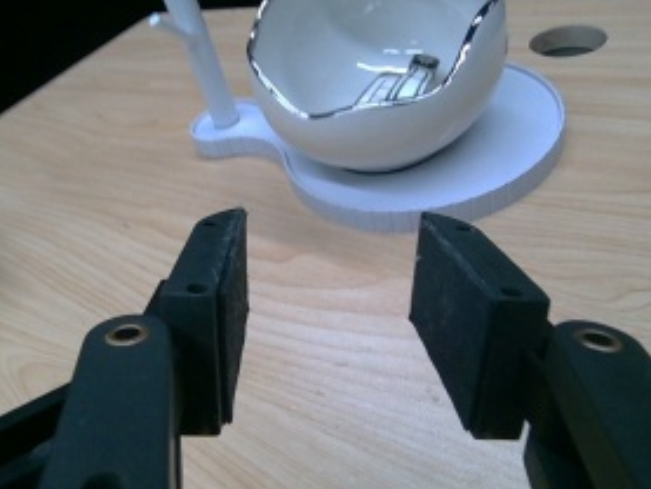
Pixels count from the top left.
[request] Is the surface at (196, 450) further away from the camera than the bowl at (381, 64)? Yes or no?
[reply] No
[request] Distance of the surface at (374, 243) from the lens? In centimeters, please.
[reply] 27 centimeters
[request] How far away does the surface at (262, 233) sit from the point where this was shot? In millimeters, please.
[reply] 301 millimeters
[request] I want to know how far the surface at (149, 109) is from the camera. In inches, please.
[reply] 18 inches
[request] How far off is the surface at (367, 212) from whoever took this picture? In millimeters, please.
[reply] 274 millimeters
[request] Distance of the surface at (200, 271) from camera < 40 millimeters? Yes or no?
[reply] No
